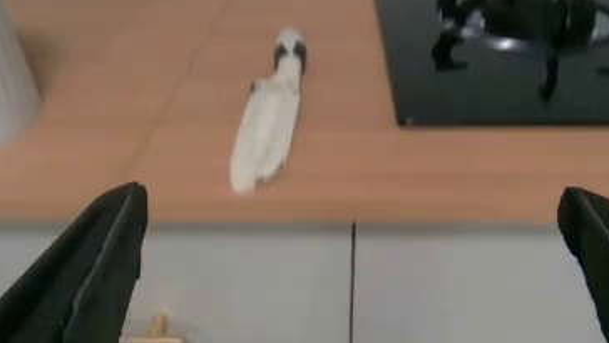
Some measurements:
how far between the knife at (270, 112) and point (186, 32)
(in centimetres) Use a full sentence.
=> The straight-line distance between the knife at (270, 112) and point (186, 32) is 22.2 centimeters.
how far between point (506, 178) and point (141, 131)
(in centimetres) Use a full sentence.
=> The straight-line distance between point (506, 178) and point (141, 131) is 26.6 centimeters.
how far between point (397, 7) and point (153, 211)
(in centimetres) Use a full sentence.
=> The straight-line distance between point (397, 7) and point (153, 211) is 39.3 centimeters.
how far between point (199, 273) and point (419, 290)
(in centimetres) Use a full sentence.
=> The straight-line distance between point (199, 273) and point (419, 290) is 17.4 centimeters.
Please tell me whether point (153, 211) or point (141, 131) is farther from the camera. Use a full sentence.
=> Depth comparison of point (153, 211) and point (141, 131): the farther is point (141, 131).
